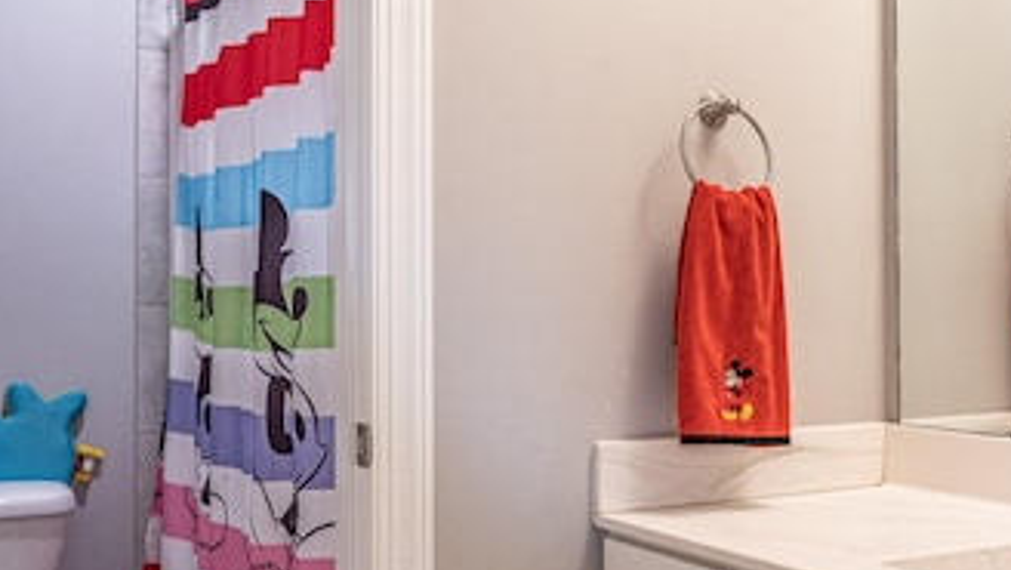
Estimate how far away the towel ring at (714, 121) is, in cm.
188.9
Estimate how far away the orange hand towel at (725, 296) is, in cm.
180.5
